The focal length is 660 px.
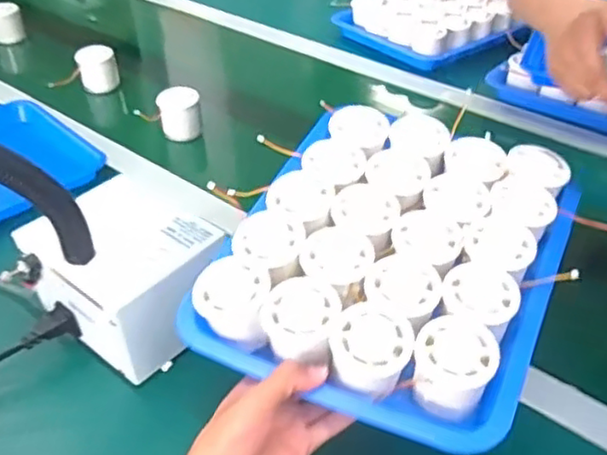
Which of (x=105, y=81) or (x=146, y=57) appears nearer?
(x=105, y=81)

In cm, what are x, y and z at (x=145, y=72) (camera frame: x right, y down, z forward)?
(-35.6, -34.8, 151.4)

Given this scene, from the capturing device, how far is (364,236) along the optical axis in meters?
0.55

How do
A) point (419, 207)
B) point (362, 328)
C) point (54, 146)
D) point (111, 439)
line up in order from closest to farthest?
point (362, 328) < point (419, 207) < point (111, 439) < point (54, 146)

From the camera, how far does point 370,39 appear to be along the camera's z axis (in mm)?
1163

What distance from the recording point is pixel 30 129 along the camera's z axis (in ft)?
3.21

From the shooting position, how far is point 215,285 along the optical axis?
50.2 cm

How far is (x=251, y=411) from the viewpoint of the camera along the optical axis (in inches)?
17.70

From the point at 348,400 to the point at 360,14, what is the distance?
0.87m

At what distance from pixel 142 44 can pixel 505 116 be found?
0.86 meters

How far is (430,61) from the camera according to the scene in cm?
108.2

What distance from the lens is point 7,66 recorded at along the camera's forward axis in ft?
4.05

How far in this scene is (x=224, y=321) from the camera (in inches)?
19.45

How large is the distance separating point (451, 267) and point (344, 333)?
0.11 m

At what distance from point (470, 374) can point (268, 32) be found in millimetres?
968

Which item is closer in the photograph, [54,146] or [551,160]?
[551,160]

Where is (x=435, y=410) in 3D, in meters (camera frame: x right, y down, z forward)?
(0.095, 0.131, 0.469)

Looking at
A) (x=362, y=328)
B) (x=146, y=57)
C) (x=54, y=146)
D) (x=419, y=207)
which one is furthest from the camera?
(x=146, y=57)

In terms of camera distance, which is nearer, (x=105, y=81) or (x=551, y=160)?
(x=551, y=160)

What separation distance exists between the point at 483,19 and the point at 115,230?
787 millimetres

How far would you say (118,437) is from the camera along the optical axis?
24.97 inches

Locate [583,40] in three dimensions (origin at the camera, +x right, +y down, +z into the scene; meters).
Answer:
(0.316, -0.211, 0.744)

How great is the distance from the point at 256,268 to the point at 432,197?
17.3 centimetres
